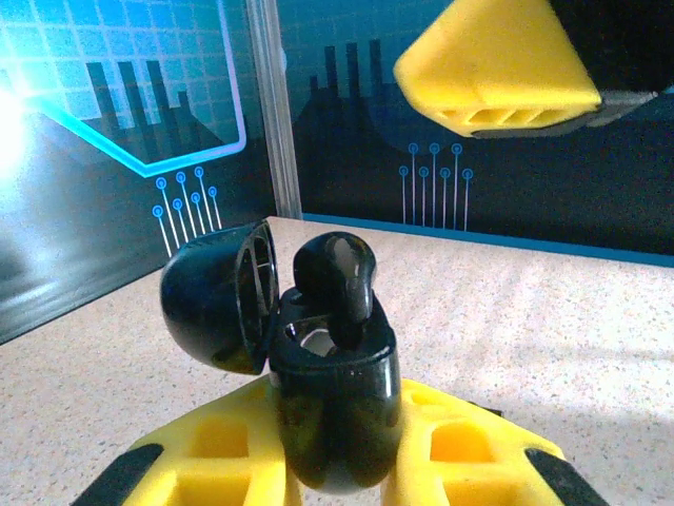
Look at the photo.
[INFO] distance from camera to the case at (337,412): 6 centimeters.
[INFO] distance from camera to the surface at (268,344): 7 centimeters.
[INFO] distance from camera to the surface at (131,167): 58 centimeters.
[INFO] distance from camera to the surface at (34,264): 49 centimeters.
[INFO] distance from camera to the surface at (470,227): 68 centimeters.
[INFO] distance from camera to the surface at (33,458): 32 centimeters.
